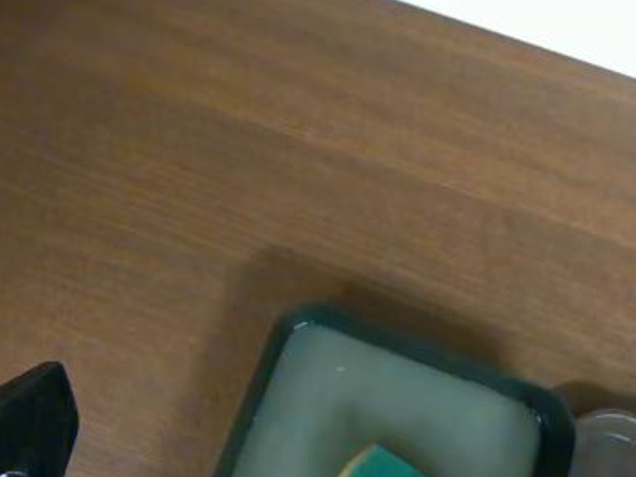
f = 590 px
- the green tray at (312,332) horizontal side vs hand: Left
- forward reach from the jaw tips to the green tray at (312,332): 0.229 m
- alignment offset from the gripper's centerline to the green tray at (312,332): 0.035 m to the left, 0.181 m down
